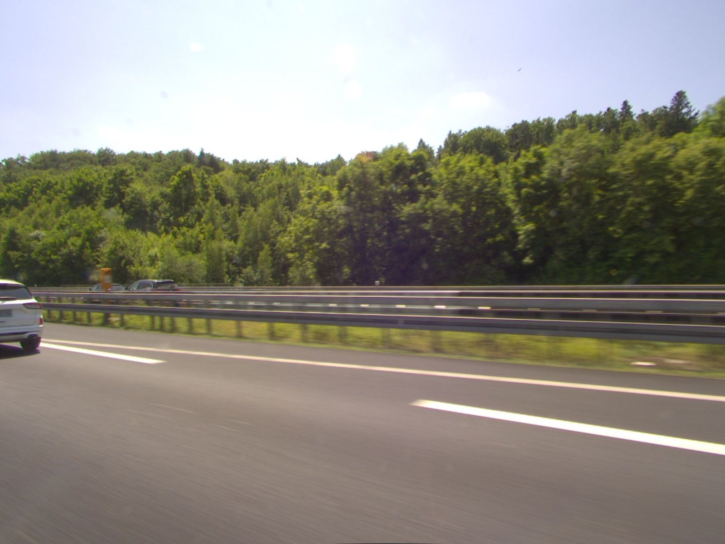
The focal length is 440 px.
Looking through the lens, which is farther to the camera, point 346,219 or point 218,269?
point 218,269

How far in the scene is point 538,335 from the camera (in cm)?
875

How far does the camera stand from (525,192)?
3802cm

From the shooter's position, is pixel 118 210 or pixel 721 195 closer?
pixel 721 195

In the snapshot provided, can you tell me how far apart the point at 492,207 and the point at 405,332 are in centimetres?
3372

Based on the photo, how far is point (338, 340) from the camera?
11888mm

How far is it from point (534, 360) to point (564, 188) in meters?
37.4

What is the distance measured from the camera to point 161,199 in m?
81.7

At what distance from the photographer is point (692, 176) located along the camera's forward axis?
29.1 meters

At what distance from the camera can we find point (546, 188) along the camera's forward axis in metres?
37.9

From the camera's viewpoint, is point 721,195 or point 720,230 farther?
point 720,230

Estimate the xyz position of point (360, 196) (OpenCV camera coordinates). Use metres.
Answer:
(-0.15, -6.25, 38.82)

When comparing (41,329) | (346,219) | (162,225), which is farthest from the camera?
(162,225)

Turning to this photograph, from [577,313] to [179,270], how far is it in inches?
2459

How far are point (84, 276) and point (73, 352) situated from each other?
65592mm

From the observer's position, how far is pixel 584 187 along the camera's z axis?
118 feet

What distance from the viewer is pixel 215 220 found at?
77924 mm

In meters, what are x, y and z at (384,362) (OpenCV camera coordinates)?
(0.44, 1.70, 8.63)

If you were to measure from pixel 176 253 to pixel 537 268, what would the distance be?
159 ft

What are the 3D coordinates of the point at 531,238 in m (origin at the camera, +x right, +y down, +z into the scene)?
(14.31, -2.74, 36.94)

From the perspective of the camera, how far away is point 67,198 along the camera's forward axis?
3186 inches

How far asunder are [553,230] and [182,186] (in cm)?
6611

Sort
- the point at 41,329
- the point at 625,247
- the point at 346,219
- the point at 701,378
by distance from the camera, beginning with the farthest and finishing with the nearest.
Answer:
the point at 346,219 > the point at 625,247 > the point at 41,329 > the point at 701,378
